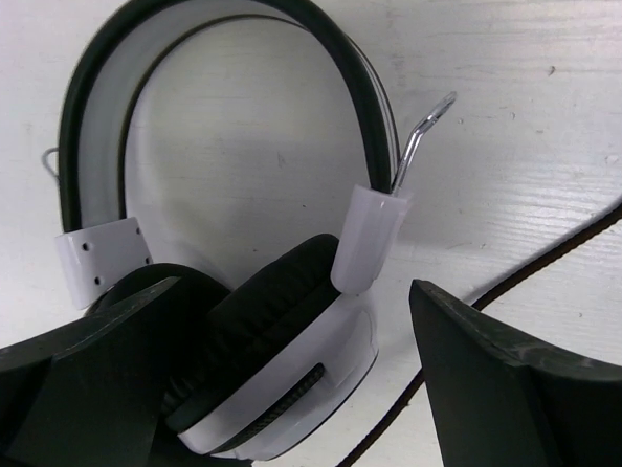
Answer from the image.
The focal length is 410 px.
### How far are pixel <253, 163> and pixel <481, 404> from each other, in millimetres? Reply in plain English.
The real-world distance between pixel <253, 163> and pixel <481, 404> is approximately 147 millimetres.

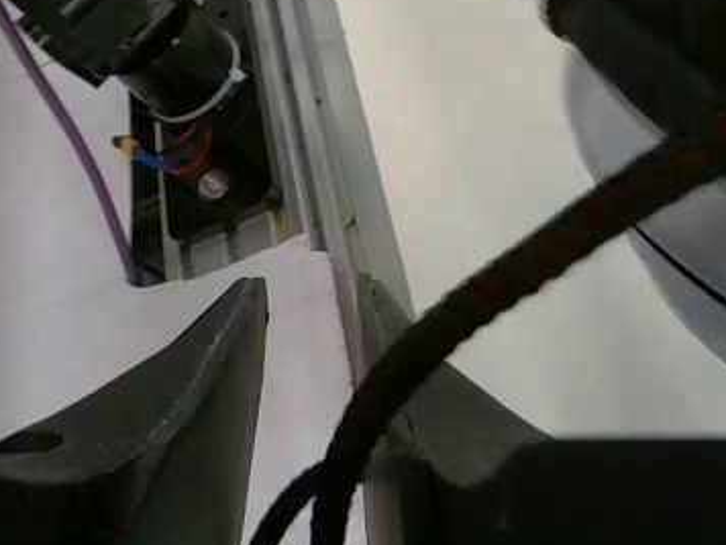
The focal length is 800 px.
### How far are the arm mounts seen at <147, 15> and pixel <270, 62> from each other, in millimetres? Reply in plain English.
The real-world distance between the arm mounts seen at <147, 15> and pixel <270, 62> is approximately 109 millimetres.

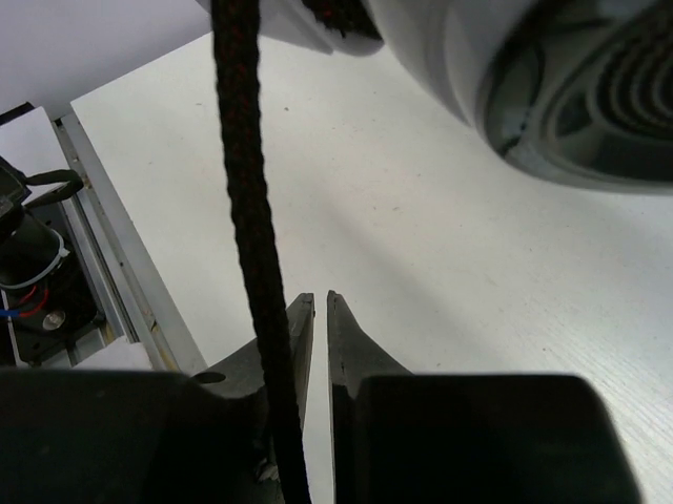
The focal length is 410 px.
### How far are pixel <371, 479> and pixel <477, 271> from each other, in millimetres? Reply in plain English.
The real-world distance between pixel <371, 479> and pixel <477, 271> is approximately 311 millimetres.

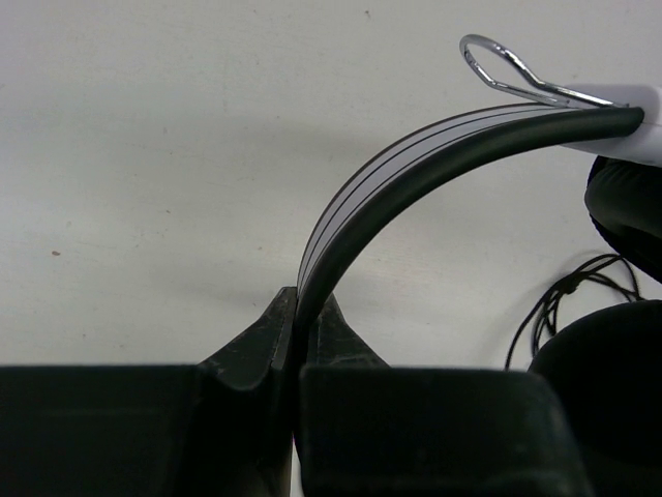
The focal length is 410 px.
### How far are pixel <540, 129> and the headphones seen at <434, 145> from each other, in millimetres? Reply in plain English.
The real-world distance between pixel <540, 129> and the headphones seen at <434, 145> is approximately 23 millimetres.

